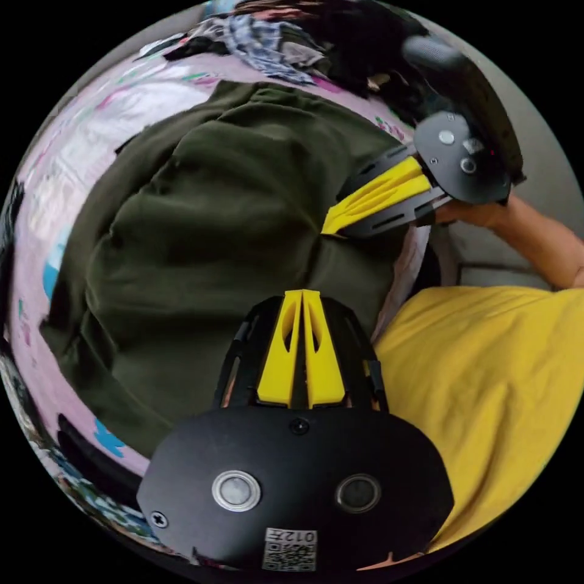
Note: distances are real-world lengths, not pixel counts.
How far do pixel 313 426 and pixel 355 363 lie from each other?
38mm

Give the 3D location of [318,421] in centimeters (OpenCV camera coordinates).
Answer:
(0.9, 4.2, 4.6)

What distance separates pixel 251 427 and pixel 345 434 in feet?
0.100

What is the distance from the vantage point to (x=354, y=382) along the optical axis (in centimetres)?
6.5

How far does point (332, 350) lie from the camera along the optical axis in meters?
0.079

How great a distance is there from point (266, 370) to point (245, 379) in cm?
1.0

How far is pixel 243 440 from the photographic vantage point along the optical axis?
40 mm

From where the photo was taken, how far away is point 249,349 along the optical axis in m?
0.079

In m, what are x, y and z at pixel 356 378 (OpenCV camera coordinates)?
(0.028, 0.038, 0.067)

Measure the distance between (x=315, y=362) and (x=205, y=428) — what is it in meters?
0.053

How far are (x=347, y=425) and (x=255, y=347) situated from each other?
2.12 inches

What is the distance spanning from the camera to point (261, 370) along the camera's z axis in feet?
0.231

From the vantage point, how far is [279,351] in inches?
3.10

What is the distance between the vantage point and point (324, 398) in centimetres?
6.0

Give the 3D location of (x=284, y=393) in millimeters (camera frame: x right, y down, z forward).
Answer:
(-3, 41, 62)

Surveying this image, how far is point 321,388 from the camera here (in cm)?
6.3

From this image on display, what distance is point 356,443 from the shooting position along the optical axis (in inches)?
1.52

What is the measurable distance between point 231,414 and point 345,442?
0.127ft
